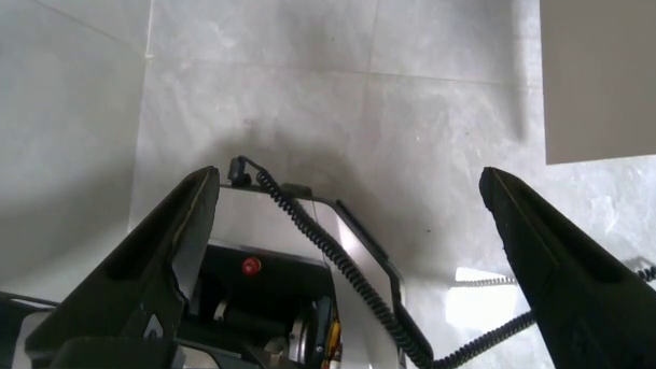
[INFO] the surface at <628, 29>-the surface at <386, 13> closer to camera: surface at <628, 29>
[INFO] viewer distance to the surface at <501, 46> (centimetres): 68.6
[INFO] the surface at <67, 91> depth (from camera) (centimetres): 69.8
